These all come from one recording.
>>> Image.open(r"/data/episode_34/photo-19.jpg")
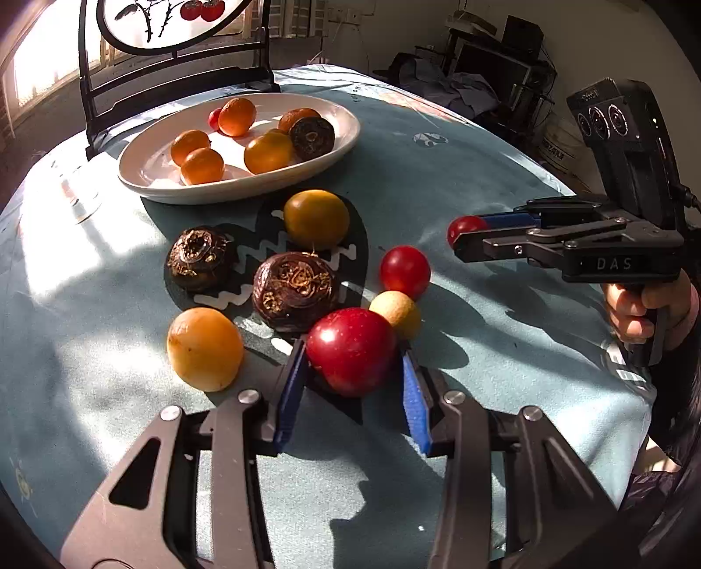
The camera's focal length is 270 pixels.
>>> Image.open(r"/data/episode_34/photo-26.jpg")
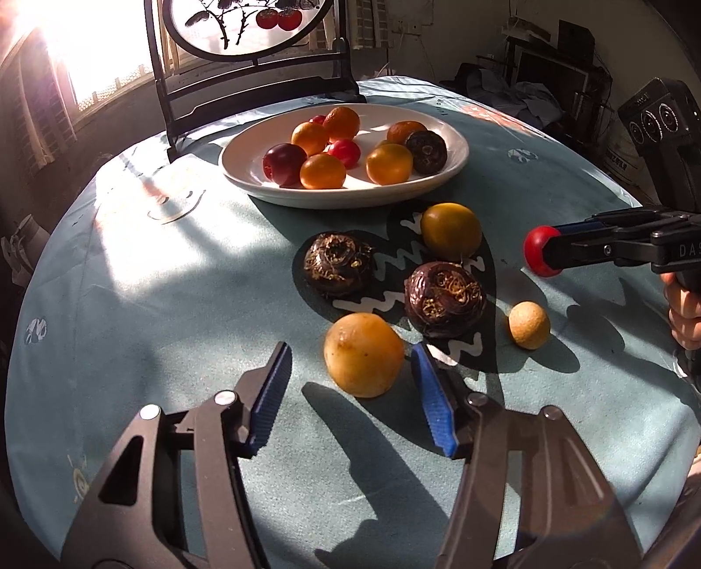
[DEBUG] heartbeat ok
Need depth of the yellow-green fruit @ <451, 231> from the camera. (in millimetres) It's 157 millimeters away.
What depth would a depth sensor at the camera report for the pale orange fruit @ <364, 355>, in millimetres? Roughly 103 millimeters from the viewpoint.
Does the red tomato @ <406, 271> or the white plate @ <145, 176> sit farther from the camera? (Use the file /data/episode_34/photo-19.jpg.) I think the white plate.
